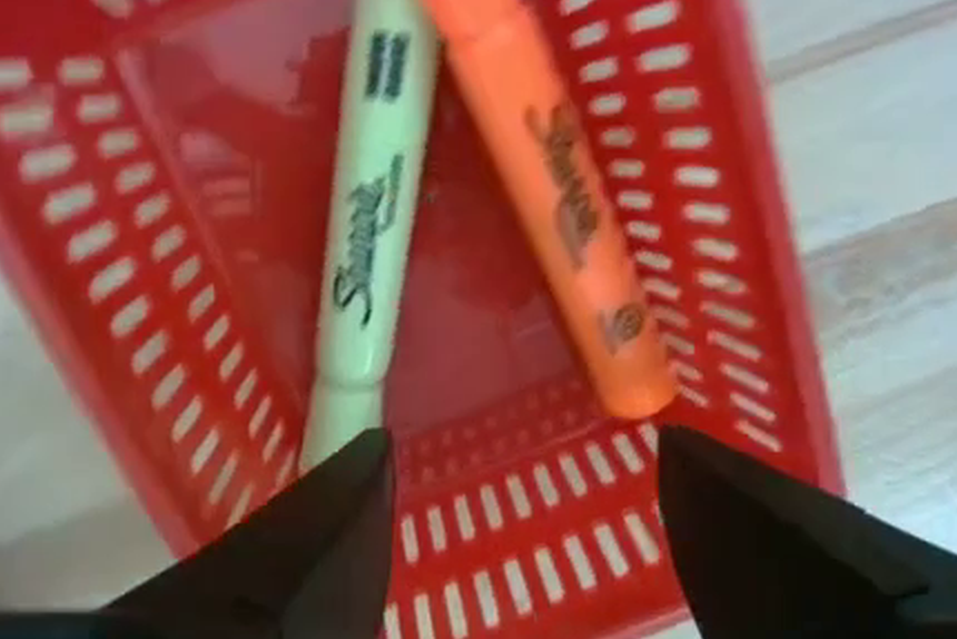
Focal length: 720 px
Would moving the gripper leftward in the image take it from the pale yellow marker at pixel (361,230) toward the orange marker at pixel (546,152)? no
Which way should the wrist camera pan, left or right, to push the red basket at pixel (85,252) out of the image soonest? right
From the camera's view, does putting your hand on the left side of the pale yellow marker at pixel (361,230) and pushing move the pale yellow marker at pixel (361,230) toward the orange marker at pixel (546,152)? yes
